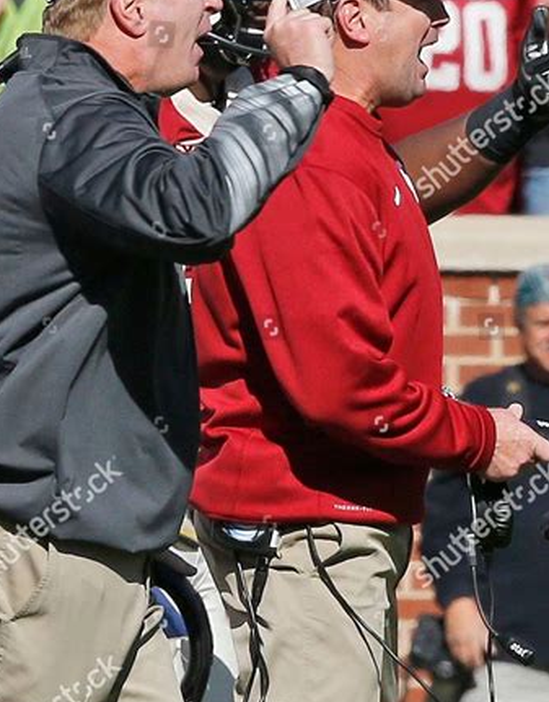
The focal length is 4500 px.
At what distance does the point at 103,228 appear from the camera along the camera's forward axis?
21.4 ft

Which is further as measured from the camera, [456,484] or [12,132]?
[456,484]

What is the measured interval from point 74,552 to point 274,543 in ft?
3.97

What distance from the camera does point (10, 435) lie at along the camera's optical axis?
263 inches

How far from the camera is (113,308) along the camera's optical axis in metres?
6.80

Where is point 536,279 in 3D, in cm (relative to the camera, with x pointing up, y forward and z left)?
(20, 1224, -71)

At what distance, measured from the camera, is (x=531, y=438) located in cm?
805

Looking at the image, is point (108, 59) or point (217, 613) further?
point (217, 613)

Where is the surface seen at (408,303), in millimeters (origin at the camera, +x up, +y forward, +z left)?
(84, 8023, -238)

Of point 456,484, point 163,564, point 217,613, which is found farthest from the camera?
point 456,484

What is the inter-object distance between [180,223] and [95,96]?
0.42 meters

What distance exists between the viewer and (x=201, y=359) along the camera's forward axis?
822 cm

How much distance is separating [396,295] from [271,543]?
492mm

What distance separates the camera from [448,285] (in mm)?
12531

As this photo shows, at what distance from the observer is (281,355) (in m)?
7.76

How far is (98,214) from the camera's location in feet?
21.2

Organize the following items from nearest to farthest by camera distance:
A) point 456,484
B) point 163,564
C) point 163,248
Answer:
point 163,248, point 163,564, point 456,484

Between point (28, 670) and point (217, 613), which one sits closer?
point (28, 670)

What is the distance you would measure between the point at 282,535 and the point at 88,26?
1.25 m

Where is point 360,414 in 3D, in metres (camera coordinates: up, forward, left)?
(-0.11, 7.67, -0.15)

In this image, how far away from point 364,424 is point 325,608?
432 mm

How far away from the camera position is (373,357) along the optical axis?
303 inches

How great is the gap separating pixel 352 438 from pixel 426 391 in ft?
0.64
